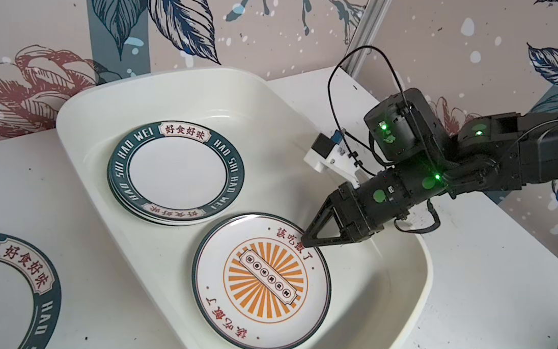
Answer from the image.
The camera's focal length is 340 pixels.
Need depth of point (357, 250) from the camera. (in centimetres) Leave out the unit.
53
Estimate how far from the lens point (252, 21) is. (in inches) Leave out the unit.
26
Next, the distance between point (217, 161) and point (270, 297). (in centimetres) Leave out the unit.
21
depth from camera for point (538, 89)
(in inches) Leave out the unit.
26
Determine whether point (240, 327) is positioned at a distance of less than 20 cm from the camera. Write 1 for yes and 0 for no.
0
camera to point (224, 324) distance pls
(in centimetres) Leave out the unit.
40
